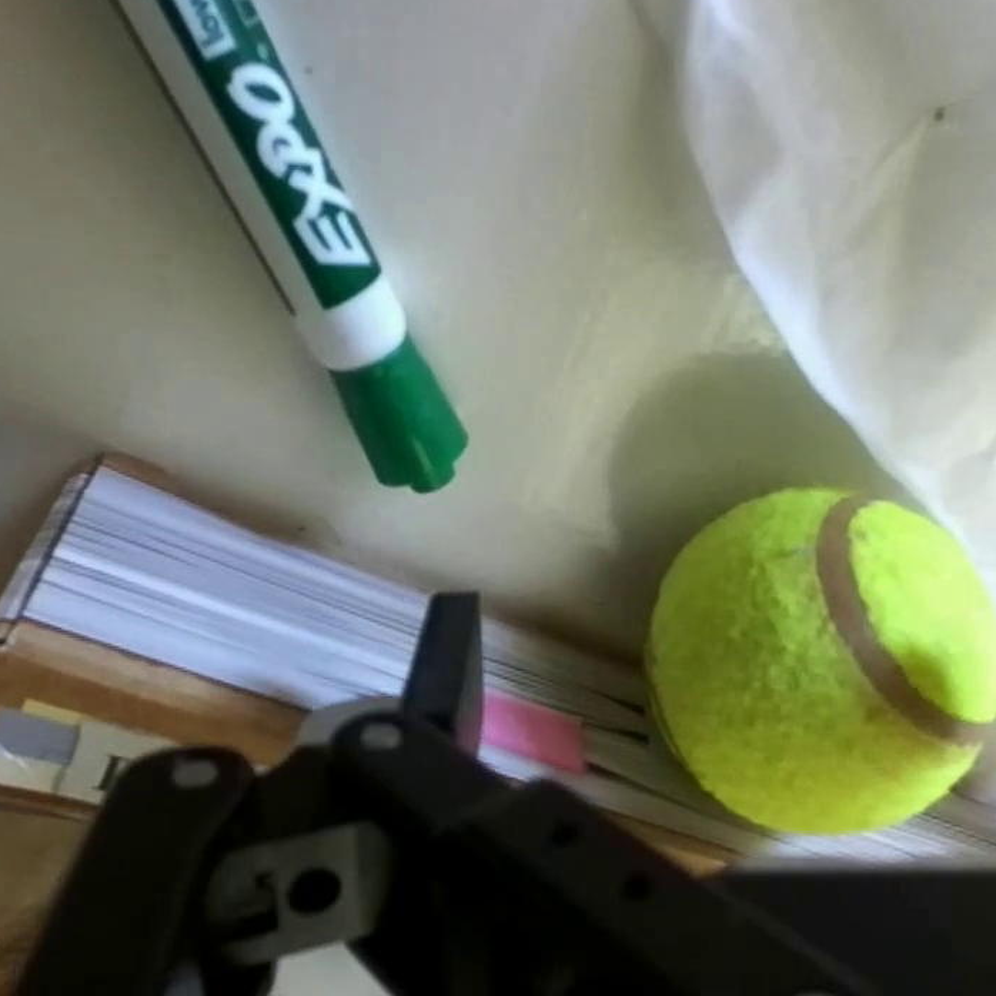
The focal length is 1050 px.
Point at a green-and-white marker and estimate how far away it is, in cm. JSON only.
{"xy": [291, 183], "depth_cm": 15.5}
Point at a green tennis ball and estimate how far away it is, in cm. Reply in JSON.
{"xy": [814, 659], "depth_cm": 16.8}
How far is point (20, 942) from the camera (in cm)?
18.7
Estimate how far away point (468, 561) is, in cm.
21.6
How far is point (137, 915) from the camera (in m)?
0.088
